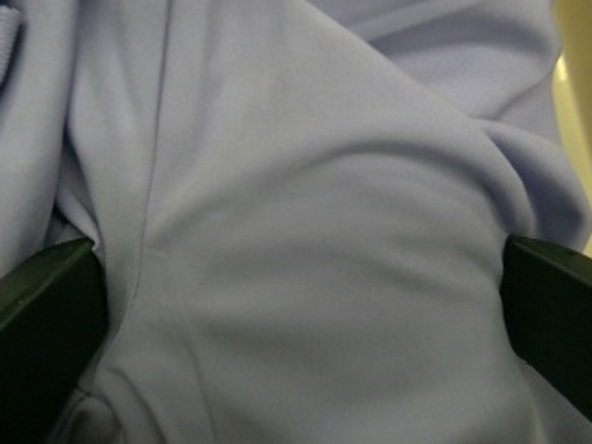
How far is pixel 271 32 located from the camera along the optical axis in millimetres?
82

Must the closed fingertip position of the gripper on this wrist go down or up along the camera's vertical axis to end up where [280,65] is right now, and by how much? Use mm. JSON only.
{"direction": "up", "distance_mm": 39}

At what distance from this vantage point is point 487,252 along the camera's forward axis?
86 mm

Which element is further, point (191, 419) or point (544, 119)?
point (544, 119)

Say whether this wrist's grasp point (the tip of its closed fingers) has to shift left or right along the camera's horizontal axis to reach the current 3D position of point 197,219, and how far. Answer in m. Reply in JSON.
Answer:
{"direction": "left", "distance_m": 0.020}

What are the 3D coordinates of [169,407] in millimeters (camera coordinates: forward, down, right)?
(76, 36, -25)

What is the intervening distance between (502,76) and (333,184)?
0.153 feet

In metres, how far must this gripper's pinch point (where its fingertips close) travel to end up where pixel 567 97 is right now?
0.085

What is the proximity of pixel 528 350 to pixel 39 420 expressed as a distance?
9.0cm

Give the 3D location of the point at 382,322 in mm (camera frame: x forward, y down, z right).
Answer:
(78, 19, 16)

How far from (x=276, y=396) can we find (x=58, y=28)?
3.27 inches

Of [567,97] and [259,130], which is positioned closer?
[259,130]

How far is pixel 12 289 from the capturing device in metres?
0.061

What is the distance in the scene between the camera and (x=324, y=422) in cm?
7.6

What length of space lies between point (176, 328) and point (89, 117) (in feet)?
0.149

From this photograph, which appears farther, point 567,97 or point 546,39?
point 567,97

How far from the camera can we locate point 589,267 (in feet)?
0.247

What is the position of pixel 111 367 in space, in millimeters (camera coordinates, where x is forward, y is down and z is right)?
(77, 29, -37)

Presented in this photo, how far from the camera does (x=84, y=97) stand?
78 millimetres

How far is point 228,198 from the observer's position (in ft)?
0.252

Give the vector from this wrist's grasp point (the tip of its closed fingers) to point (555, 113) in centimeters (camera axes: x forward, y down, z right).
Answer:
(0.6, -3.8, 7.3)

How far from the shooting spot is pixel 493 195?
87 mm

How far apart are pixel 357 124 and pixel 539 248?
4.3cm

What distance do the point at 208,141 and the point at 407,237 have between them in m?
0.044

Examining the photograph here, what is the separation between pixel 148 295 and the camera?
7.8cm
